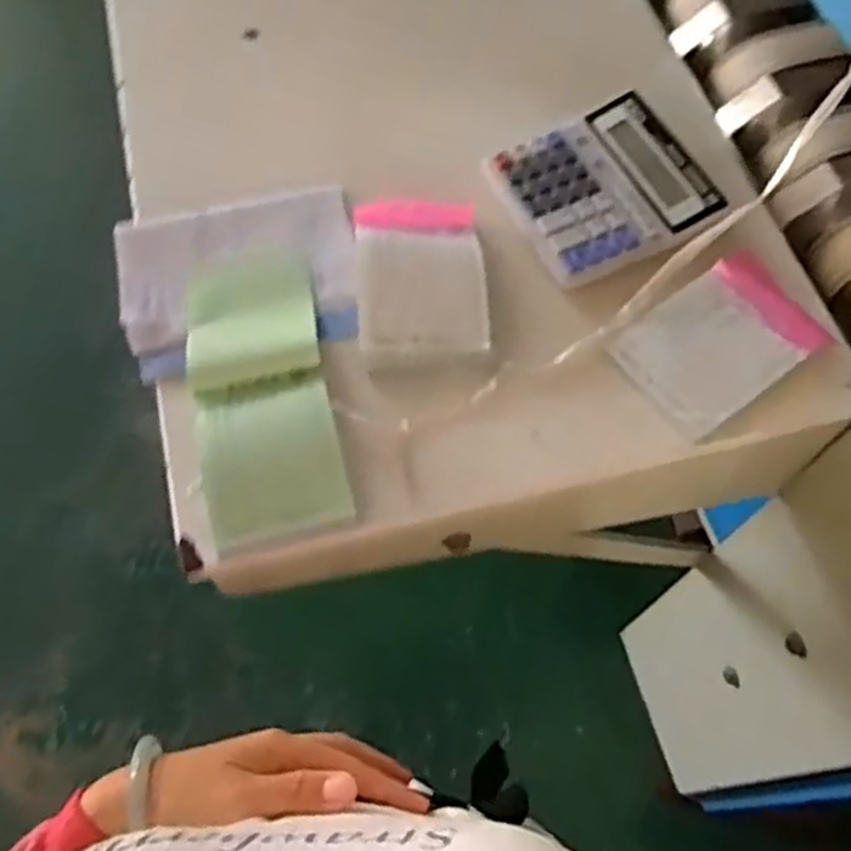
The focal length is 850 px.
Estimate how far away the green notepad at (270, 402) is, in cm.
68.5
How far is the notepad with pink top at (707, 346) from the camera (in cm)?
68.7
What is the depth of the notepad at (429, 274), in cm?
72.2
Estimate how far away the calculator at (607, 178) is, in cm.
75.2
